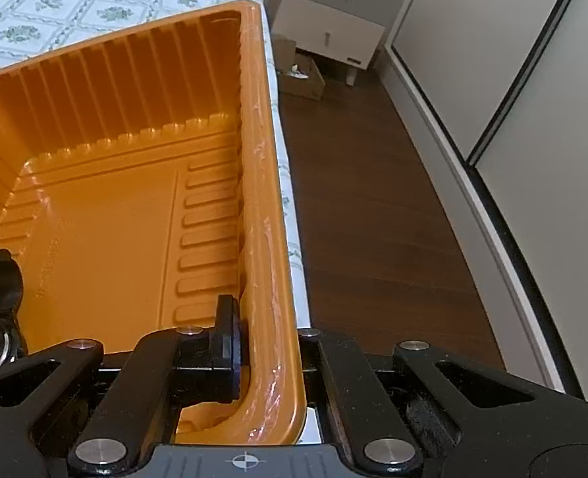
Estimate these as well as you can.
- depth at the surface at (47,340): 7 inches.
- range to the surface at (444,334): 45 inches.
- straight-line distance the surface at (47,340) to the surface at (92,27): 17 inches.
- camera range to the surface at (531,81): 48 inches.
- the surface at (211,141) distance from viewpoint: 11 inches.
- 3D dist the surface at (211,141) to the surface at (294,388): 8 inches.
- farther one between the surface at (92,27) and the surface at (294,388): The surface at (92,27).
